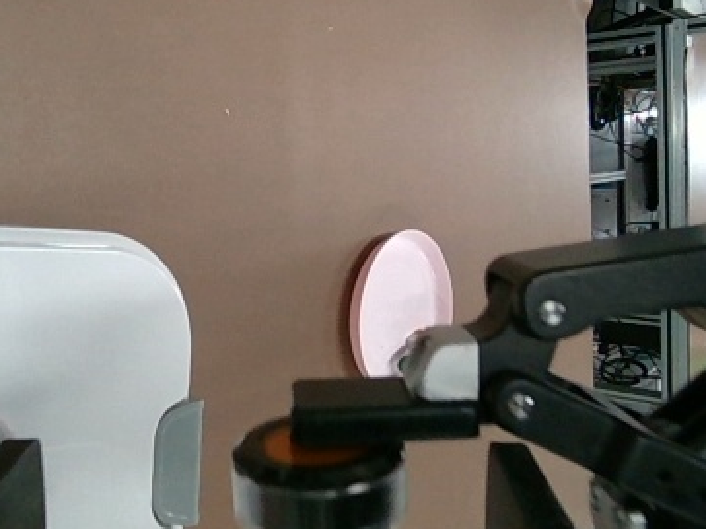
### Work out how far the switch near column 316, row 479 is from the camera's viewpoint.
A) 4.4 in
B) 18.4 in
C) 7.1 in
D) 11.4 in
C) 7.1 in

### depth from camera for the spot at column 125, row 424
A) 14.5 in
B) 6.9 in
A) 14.5 in

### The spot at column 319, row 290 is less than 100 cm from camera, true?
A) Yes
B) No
A) Yes

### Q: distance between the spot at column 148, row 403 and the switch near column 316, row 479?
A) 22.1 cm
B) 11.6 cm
A) 22.1 cm

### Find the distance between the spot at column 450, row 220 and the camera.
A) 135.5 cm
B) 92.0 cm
B) 92.0 cm

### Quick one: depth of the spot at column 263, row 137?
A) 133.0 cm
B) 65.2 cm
B) 65.2 cm

